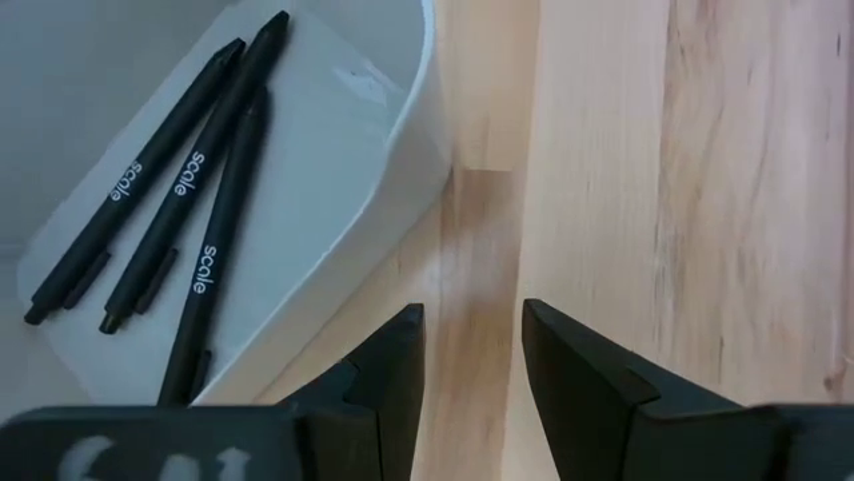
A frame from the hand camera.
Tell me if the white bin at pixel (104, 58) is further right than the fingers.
no
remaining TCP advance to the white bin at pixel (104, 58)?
70 millimeters
